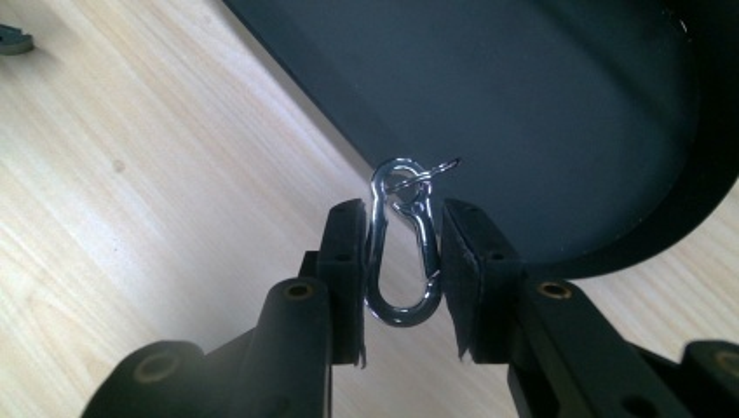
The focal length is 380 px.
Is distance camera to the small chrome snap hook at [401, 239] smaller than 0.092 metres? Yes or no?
No.
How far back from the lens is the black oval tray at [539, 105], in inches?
7 inches.
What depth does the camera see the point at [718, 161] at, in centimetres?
16 centimetres.
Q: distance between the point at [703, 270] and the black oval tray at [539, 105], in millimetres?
111 millimetres.
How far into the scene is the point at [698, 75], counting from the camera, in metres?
0.17 metres.
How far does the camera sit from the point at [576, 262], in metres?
0.18 metres.
